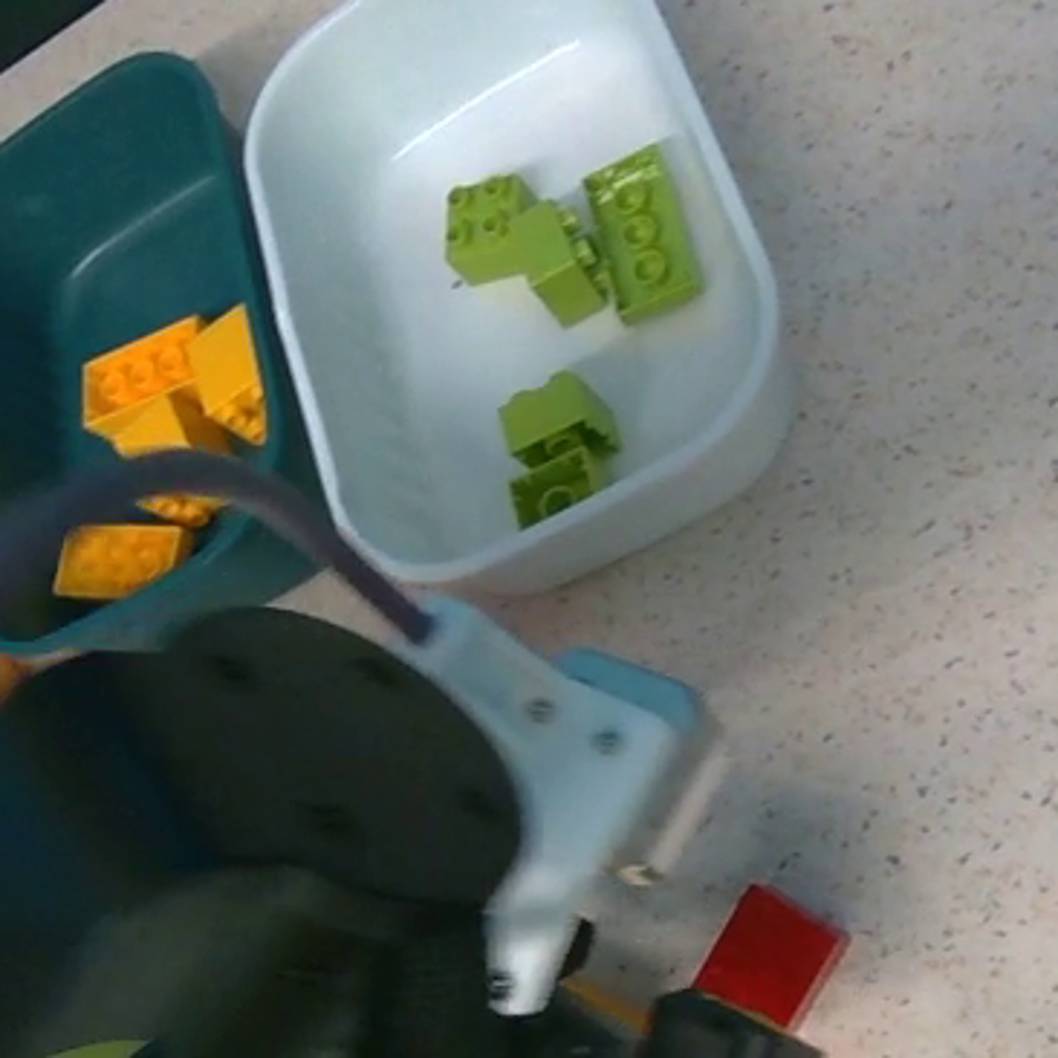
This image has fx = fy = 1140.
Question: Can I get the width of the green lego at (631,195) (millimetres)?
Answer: 31 millimetres

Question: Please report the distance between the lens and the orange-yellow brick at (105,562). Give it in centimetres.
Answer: 47.2 centimetres

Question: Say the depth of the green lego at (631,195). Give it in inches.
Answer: 16.5 inches

